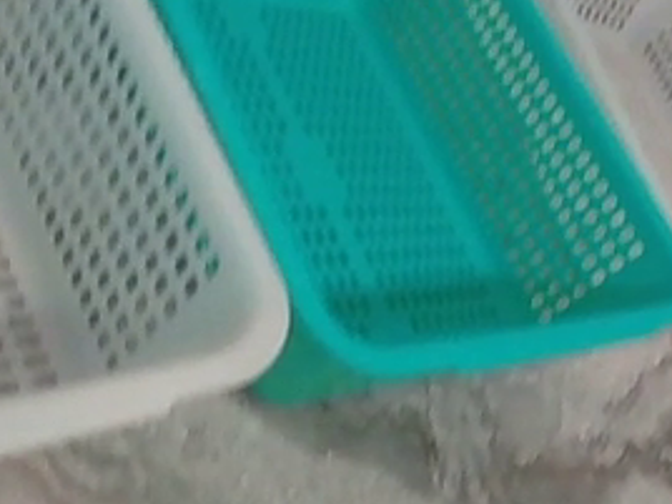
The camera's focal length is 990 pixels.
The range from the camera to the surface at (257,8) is 0.634 metres.
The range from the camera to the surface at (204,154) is 0.385 metres.
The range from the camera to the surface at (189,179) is 0.385 metres.
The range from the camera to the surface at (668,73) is 0.837 metres.
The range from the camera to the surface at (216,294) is 0.372 metres.
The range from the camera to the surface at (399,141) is 0.627 metres.
